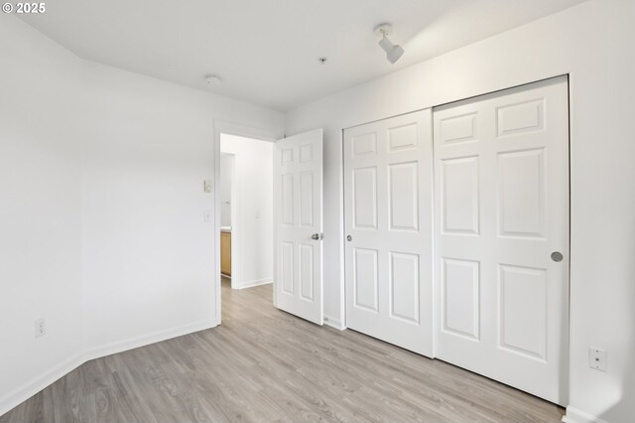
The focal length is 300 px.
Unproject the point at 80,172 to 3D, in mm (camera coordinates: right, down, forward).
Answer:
(-1893, -313, 2385)

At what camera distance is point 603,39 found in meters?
1.66

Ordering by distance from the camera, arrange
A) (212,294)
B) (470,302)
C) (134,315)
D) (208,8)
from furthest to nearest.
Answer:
(212,294)
(134,315)
(470,302)
(208,8)

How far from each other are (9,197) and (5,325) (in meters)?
0.79

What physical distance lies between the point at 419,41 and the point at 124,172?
2600mm

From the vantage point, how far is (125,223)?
260cm

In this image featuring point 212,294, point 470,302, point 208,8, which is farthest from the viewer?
point 212,294

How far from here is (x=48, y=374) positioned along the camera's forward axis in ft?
6.80

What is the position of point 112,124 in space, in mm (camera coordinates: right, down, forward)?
(-1743, -739, 2537)

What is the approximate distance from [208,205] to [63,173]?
1175 mm

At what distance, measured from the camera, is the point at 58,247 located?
218 cm

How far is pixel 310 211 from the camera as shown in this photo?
128 inches

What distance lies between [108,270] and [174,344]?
0.87 meters

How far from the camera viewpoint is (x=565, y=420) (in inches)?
67.1

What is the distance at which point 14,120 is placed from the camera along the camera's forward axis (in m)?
1.88

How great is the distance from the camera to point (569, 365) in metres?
1.79

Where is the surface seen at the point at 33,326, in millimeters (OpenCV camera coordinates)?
(-1905, 768, 1998)

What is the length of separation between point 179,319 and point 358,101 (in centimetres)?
275

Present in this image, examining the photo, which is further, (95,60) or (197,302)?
(197,302)

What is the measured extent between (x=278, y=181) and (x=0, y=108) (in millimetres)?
2356

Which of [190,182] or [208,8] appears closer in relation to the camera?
[208,8]

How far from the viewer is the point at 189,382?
2105 millimetres
